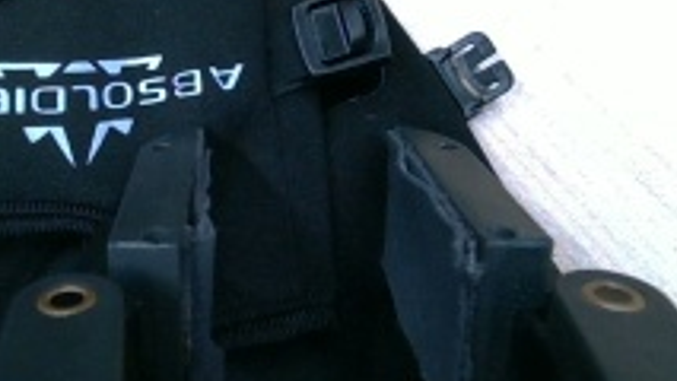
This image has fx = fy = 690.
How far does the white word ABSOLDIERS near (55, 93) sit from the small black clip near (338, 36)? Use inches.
1.6in
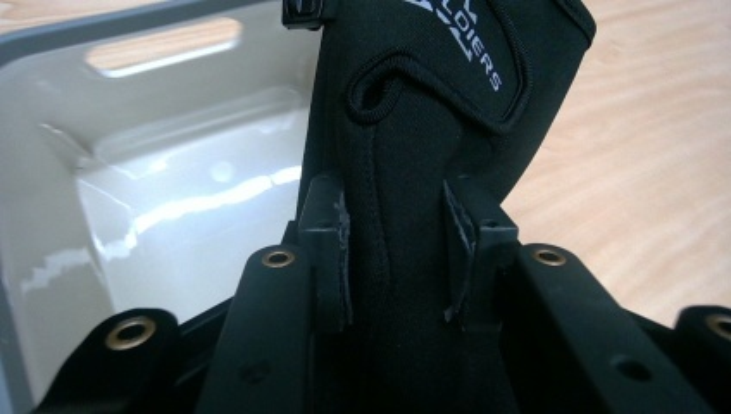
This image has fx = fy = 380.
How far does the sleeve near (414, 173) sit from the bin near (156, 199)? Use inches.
8.5in
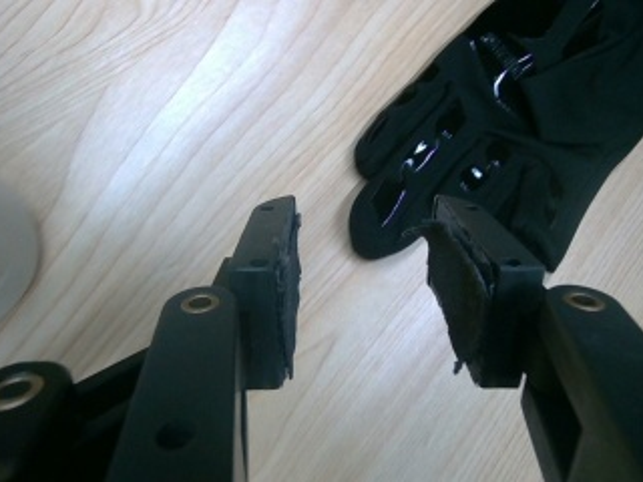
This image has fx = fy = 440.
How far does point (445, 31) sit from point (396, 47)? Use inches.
1.1in
